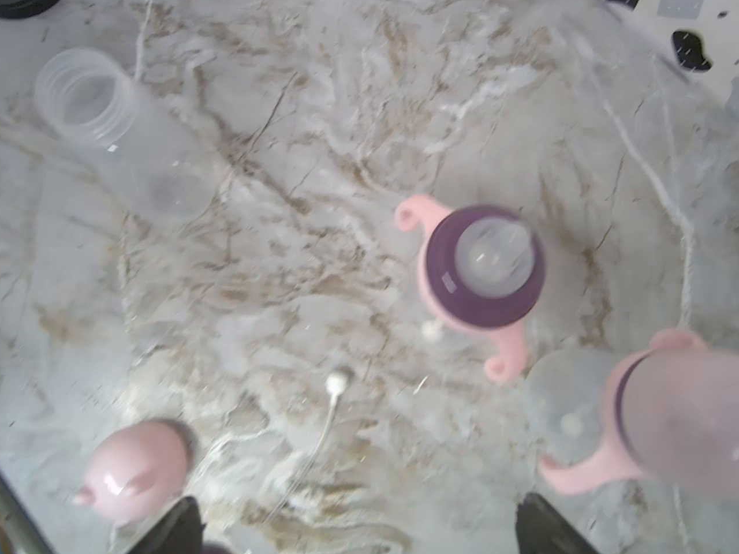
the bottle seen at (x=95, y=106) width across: 5.7cm
